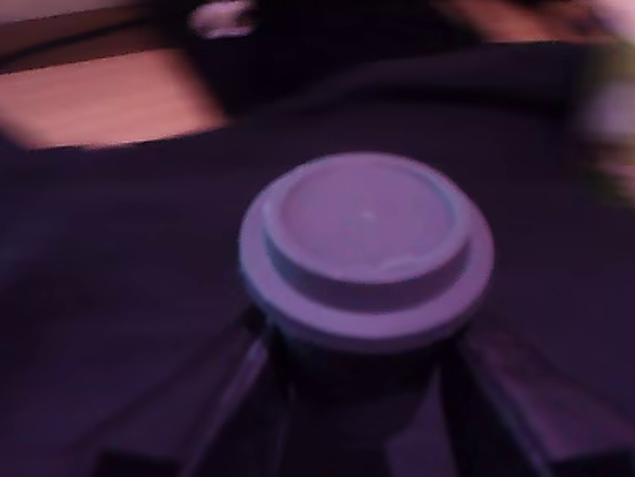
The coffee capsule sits 9.5 cm from the camera.
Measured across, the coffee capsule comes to 3.2 cm.
